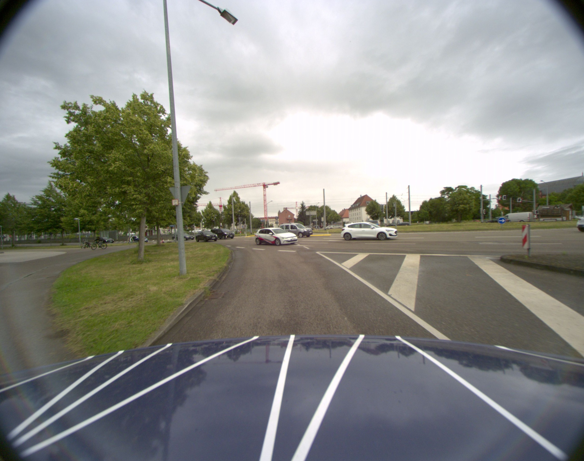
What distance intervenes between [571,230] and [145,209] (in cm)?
2758

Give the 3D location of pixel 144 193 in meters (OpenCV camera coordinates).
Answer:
(-7.34, -1.92, 10.11)

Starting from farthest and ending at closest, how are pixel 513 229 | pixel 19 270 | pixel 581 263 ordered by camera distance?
pixel 513 229 → pixel 19 270 → pixel 581 263

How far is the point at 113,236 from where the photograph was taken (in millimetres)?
56497

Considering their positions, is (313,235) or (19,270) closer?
(19,270)

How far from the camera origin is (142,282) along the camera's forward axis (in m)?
7.03

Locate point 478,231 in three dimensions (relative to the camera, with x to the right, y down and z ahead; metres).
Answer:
(16.93, -0.10, 18.70)

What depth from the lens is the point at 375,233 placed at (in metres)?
15.7

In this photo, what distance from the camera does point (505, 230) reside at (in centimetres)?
1828

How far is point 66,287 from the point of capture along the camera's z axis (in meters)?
6.74

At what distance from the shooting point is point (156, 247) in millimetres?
24571

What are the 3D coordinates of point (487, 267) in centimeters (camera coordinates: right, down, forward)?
(608, 109, 642)

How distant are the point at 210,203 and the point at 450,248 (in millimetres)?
74642

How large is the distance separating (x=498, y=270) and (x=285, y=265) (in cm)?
686

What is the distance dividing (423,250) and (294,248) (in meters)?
7.85

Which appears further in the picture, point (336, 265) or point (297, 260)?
point (297, 260)

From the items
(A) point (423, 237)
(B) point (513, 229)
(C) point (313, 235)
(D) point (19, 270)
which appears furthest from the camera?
(C) point (313, 235)

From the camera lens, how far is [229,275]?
7471mm

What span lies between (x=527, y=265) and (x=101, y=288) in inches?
511

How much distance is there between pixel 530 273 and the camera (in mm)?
5477

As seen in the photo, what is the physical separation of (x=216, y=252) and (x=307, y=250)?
6112 mm

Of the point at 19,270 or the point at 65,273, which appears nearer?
the point at 65,273

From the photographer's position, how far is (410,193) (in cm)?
4242
